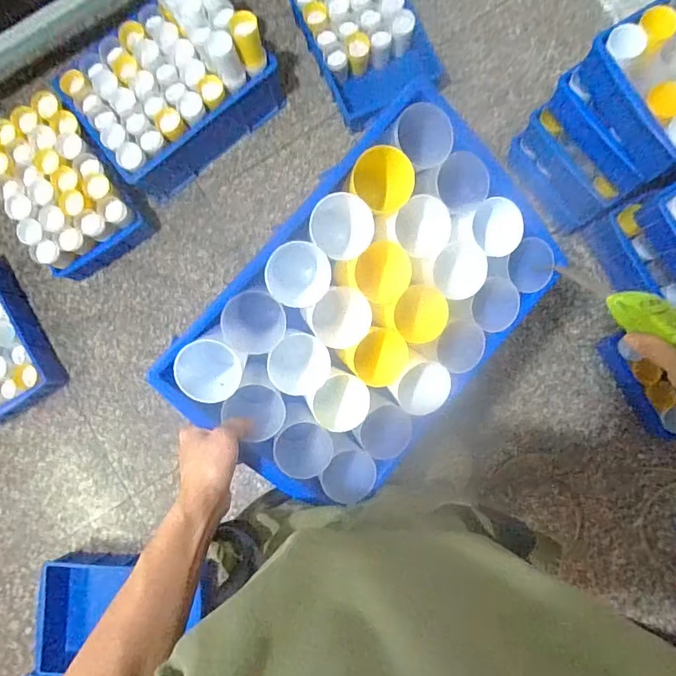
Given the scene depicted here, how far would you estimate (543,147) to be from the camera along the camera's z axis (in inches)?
44.24

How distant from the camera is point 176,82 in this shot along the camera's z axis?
1.172m

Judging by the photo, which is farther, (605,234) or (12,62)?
(12,62)

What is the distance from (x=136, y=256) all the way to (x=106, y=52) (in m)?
0.476

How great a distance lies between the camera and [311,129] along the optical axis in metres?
1.315

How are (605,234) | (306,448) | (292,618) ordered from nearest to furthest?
(292,618)
(306,448)
(605,234)

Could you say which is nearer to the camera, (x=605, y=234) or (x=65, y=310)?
(x=605, y=234)

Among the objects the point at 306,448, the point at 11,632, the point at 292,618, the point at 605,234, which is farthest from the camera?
the point at 11,632

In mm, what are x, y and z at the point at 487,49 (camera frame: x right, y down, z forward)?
(383, -731, 1266)

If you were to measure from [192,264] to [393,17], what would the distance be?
31.23 inches

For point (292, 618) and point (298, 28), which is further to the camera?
point (298, 28)

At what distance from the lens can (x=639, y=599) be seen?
1.162 m

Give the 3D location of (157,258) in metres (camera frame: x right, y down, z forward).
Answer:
(-0.484, -0.211, 1.334)

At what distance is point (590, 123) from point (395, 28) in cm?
54.4

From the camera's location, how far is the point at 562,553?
3.874ft

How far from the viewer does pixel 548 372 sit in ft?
4.060

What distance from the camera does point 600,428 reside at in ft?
3.971

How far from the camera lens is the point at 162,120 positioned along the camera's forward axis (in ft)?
3.816

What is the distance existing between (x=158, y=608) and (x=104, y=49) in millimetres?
1289

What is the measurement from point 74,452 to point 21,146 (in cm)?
76.8

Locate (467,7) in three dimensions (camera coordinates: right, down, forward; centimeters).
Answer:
(33.6, -84.9, 128.6)

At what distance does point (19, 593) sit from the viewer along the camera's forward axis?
1287 mm

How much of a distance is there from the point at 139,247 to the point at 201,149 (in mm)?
303
